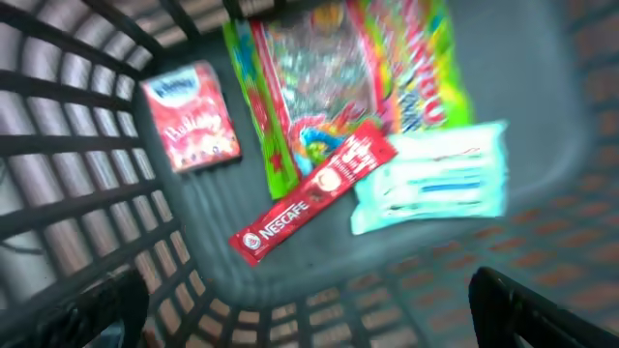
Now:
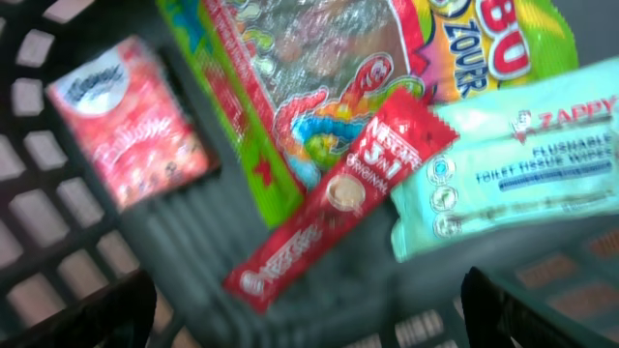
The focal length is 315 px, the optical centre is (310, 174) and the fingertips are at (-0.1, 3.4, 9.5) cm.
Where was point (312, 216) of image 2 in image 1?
[304, 193]
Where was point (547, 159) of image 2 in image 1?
[449, 176]
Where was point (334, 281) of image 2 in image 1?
[307, 248]
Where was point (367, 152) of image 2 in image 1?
[344, 155]
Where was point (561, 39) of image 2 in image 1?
[464, 107]
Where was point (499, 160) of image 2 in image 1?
[422, 174]
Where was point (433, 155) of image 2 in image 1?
[384, 162]
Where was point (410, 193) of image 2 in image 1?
[368, 186]
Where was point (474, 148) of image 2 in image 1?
[408, 163]
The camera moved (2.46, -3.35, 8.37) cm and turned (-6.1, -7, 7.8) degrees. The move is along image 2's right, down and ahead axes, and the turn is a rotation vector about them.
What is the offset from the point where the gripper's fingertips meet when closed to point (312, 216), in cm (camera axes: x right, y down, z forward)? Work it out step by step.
Same point in image 1: (304, 193)
Lens distortion: small
Without the rotation = (304, 193) rotated by (6.1, 7, -7.8) degrees = (343, 158)
Parallax in y = 158 - 216 = -58 px
Pixels from centre = 158 - 174 = -16 px
Depth = (focal length * move down - pixels from centre * move ahead) / parallax = (315 * (-3.35) - (-16) * 8.37) / (-58) = (-1055.25 - (-133.92)) / (-58) = -921.33 / (-58) = 15.9 cm
Right of the camera = (x - centre x) * depth / focal length = (312 - 310) * 15.9 / 315 = 0.1 cm
Down from the camera = (y - centre y) * depth / focal length = (216 - 174) * 15.9 / 315 = 2.1 cm
Offset = (right, down, depth) - fingertips = (0.1, 2.1, 15.9) - (-0.1, 3.4, 9.5) = (0.2, -1.3, 6.4) cm
Is that point where the fingertips would close? no
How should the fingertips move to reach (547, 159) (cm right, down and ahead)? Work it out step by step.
Same point in image 1: (449, 176)
Lens distortion: small
Without the rotation = (449, 176) rotated by (6.1, 7, -7.8) degrees = (496, 118)
Parallax in x = 496 - 547 = -51 px
Pixels from centre = 496 - 310 = 186 px
Depth = (focal length * move right - pixels from centre * move ahead) / parallax = (315 * 2.46 - 186 * 8.37) / (-51) = (774.9 - 1556.82) / (-51) = -781.92 / (-51) = 15.3 cm
Right of the camera ≈ 11.7 cm
Down from the camera ≈ -0.8 cm
Offset = (right, down, depth) - fingertips = (11.7, -0.8, 15.3) - (-0.1, 3.4, 9.5) = (11.8, -4.2, 5.8) cm
Is that point where the fingertips would close? no
